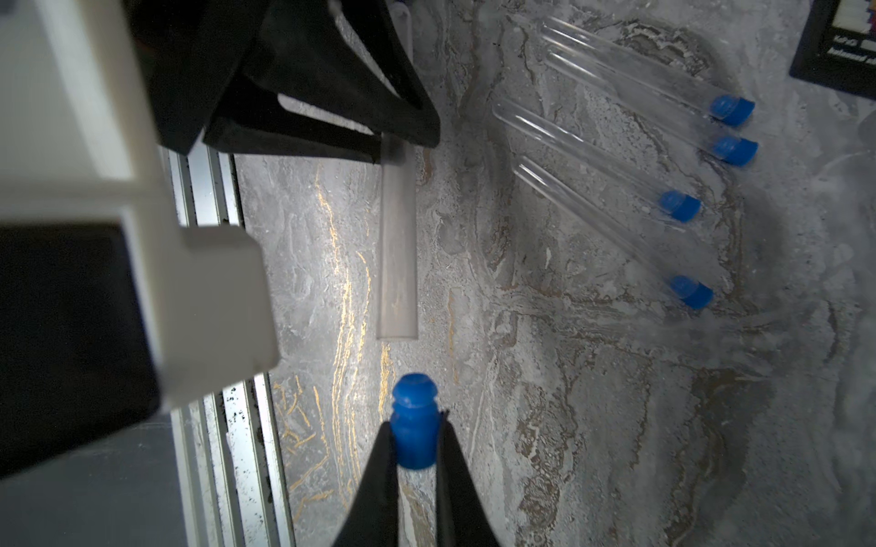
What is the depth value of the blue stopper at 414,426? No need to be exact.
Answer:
0.09 meters.
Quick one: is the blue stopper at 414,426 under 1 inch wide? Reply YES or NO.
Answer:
YES.
